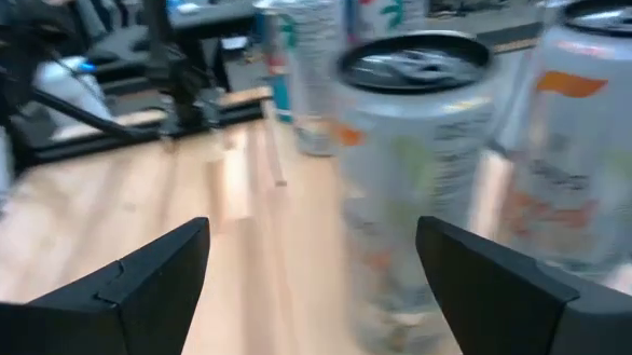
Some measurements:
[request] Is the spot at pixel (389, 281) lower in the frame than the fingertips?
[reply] yes
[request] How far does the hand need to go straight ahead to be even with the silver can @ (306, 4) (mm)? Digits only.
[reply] 203
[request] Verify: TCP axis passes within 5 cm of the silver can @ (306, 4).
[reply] no
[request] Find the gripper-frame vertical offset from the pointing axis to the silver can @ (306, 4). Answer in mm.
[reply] 81 up
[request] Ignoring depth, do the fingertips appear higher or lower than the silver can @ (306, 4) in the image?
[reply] lower
